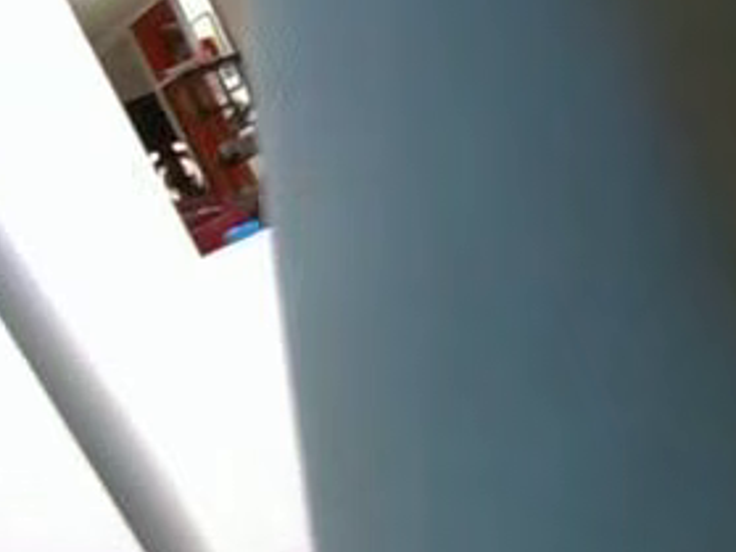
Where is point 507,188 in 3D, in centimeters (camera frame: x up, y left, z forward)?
(0.4, -0.6, 4.4)

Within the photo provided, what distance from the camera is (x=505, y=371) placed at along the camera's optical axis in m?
0.046

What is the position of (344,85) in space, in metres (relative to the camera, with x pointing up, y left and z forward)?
(0.008, 0.001, 0.047)

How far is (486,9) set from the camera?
0.042 meters

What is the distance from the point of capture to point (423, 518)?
5.0 cm

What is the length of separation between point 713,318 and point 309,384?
0.021m

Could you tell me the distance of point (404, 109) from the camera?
4.5cm

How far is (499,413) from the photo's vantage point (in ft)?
0.152

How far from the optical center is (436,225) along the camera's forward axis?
4.6 cm

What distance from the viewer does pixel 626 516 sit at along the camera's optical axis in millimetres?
45

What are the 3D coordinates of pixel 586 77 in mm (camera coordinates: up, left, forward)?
(8, -8, 41)

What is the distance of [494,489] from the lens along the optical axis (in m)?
0.047

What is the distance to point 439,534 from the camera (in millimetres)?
50
